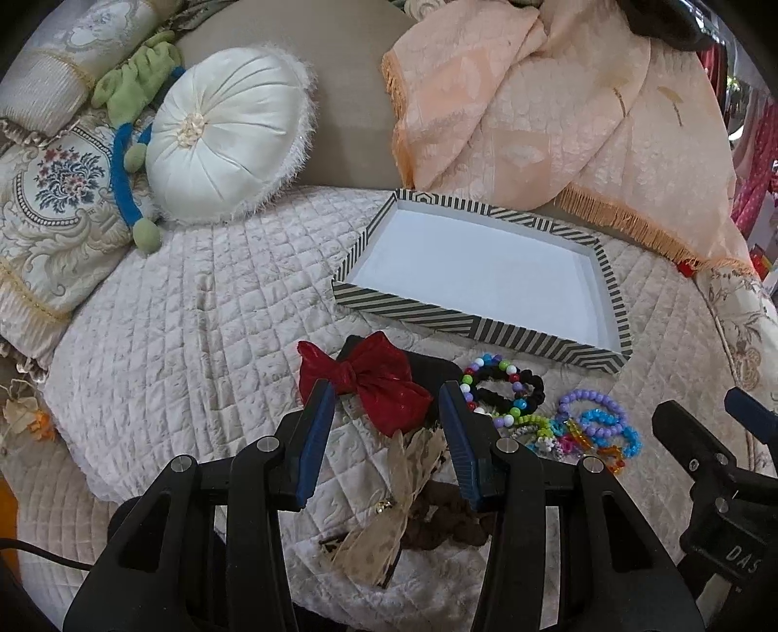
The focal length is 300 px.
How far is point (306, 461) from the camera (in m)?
0.074
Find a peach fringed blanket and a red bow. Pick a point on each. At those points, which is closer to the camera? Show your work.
Peach fringed blanket: pixel (559, 122), depth: about 34.5 cm
Red bow: pixel (375, 383), depth: about 21.1 cm
Comparison: 21.1 < 34.5
Closer to the camera: red bow
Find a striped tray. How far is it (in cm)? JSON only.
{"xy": [404, 309], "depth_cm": 29.1}
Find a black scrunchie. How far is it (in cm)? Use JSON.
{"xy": [529, 379], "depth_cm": 25.0}
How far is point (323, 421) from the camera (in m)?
0.095
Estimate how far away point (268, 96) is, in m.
0.365
